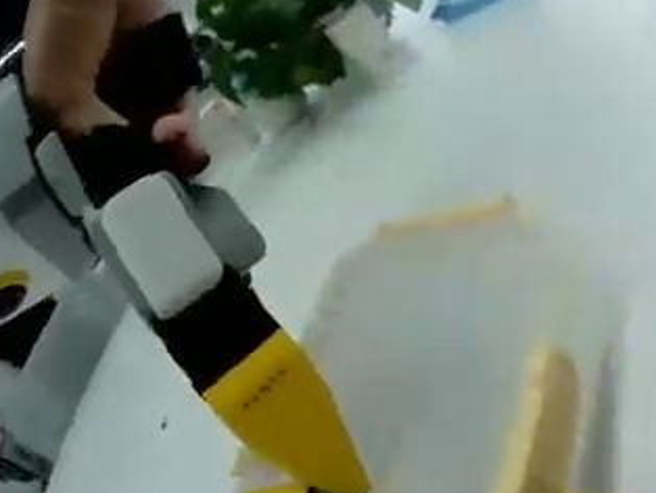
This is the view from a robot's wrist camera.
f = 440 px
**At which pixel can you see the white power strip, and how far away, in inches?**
White power strip not visible.

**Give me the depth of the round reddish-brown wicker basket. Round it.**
Round reddish-brown wicker basket not visible.

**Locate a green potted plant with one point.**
(297, 15)

